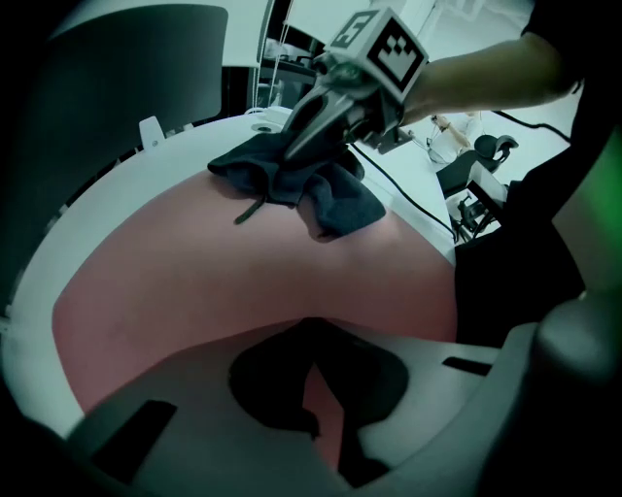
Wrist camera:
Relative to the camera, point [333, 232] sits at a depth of 15.4 centimetres.
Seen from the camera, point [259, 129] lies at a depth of 24.1 centimetres.
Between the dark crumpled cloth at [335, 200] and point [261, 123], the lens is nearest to the dark crumpled cloth at [335, 200].
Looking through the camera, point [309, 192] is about 16.8 centimetres away.
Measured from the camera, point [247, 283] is 10.7 centimetres away.
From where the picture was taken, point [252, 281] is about 10.9 centimetres away.
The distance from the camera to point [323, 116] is 10.9 centimetres.
